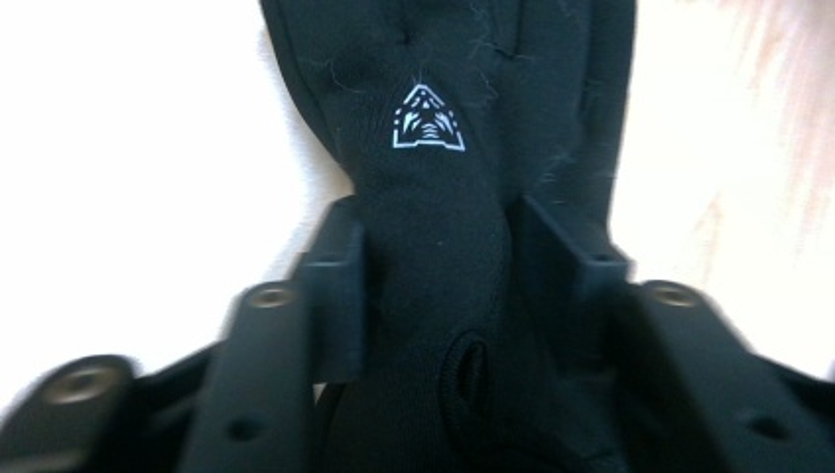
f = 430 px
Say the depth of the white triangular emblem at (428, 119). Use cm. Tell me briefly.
Maybe 9.3 cm.
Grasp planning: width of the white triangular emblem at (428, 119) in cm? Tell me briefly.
Approximately 1.3 cm.
